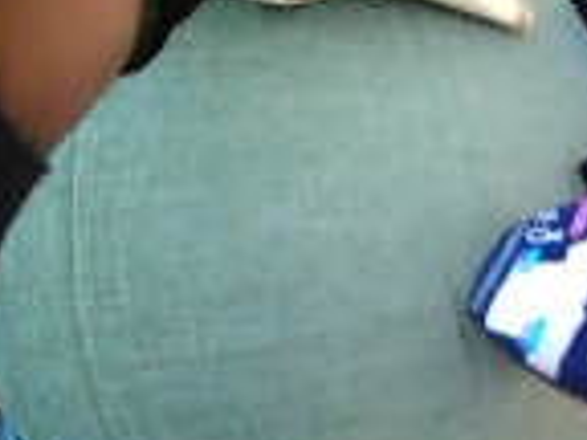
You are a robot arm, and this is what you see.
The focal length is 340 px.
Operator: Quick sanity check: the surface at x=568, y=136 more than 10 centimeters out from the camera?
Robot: yes
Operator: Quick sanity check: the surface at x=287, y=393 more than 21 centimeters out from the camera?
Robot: no
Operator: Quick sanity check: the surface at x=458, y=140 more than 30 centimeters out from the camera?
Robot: no
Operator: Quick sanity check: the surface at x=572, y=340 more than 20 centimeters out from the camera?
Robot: no
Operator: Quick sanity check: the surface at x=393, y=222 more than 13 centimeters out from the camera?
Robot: yes
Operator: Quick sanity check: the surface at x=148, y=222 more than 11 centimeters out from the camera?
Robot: yes
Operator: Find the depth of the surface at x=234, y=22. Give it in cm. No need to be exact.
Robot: 17
